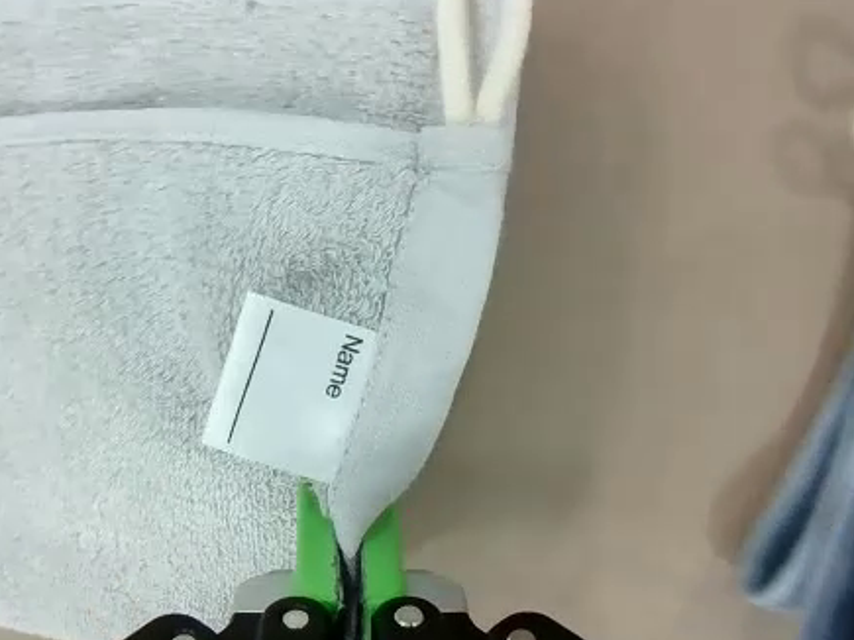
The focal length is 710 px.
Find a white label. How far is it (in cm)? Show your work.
Position in the image: (299, 364)
Edges: (266, 463), (314, 313)
Span in the image = √((314 - 266)² + (463 - 313)²) = 157 px
Real span ≈ 3.6 cm
Depth = focal length × real span / span in the image = 710 × 3.6 / 157 = 16.3 cm
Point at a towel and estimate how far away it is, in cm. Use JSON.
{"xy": [853, 544], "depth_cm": 17.1}
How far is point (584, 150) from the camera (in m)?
0.152
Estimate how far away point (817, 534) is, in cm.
17.4
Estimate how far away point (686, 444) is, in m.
0.186
